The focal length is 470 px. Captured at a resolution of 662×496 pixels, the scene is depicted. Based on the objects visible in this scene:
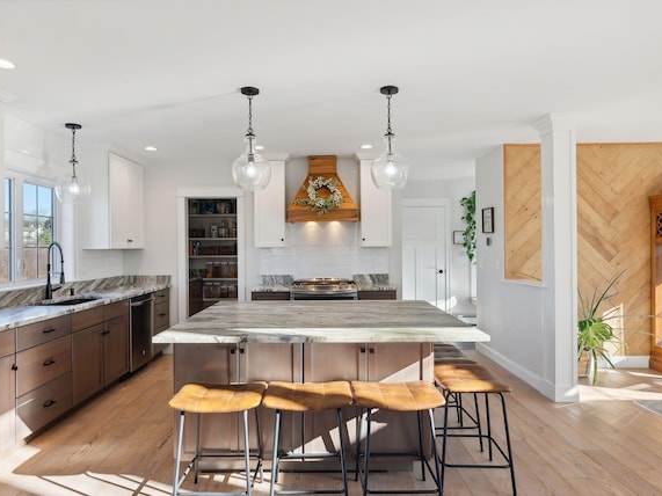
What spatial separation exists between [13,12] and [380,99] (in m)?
2.30

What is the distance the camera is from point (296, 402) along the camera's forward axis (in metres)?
2.25

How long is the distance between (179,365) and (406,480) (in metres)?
1.46

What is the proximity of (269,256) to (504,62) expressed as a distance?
149 inches

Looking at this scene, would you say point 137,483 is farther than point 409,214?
No

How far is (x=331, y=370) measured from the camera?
2.70 meters

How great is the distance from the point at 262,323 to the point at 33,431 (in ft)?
6.18

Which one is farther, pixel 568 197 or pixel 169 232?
pixel 169 232

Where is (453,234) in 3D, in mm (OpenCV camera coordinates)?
(2129, -231, 8192)

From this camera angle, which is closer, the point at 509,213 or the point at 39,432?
the point at 39,432

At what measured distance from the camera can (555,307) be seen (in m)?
4.03

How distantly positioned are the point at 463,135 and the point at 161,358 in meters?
4.33

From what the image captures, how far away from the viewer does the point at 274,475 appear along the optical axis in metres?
2.29

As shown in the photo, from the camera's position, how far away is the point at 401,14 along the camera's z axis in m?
2.28

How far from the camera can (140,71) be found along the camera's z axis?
9.63 ft

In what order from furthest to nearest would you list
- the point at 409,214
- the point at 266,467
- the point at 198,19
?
1. the point at 409,214
2. the point at 266,467
3. the point at 198,19

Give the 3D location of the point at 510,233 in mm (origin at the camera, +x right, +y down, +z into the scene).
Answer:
(1906, -154, 5024)

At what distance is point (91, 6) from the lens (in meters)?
2.16

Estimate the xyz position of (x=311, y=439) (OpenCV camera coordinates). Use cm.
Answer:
(-11, 110, 270)

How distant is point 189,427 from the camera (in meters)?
2.72

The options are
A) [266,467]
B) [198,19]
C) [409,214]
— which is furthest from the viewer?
[409,214]

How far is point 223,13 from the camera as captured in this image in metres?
2.24

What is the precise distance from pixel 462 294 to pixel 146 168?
5.49 metres
